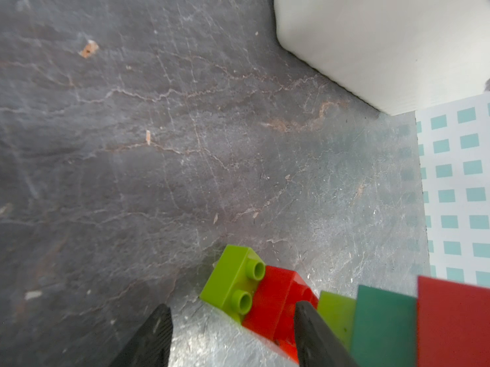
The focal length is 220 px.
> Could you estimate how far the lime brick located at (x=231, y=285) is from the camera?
Approximately 4.2 in
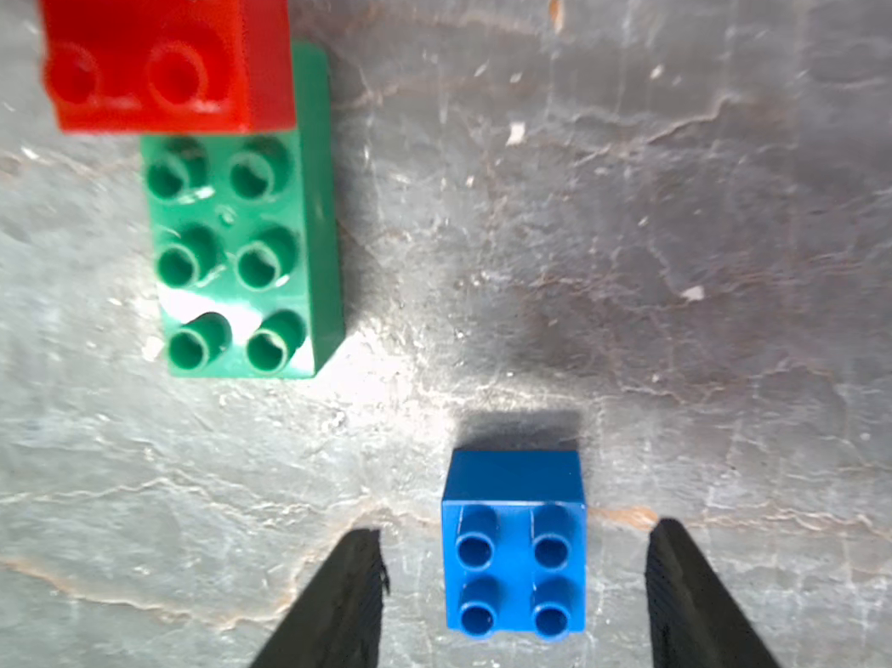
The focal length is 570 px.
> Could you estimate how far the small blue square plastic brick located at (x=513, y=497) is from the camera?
Approximately 4.9 in
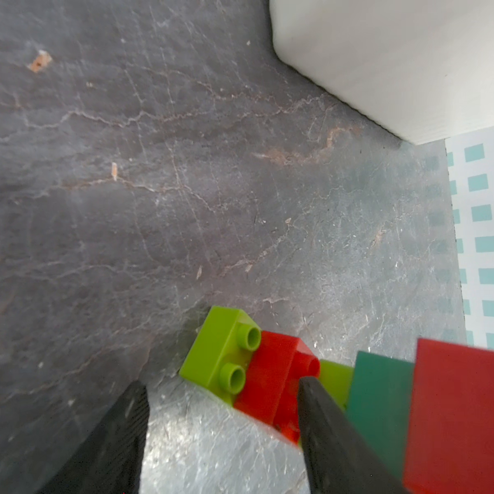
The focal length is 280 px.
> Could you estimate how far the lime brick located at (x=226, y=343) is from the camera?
Approximately 4.3 in
